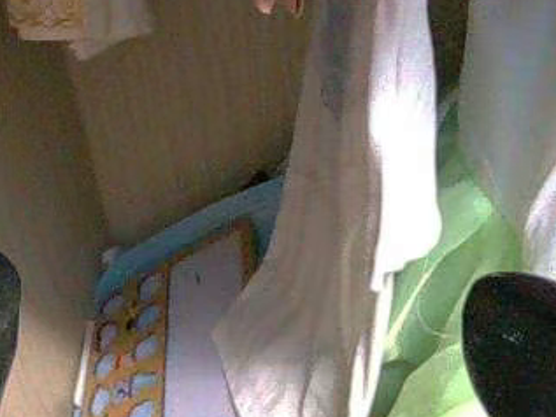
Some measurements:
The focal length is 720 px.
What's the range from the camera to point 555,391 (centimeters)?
roughly 8.5 centimeters
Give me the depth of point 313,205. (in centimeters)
roughly 52.9 centimeters
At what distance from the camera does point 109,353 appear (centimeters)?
roughly 70.1 centimeters
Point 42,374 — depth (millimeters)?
roughly 644 millimeters
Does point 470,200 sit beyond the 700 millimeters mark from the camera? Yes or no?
no
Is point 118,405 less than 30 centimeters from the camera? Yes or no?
no
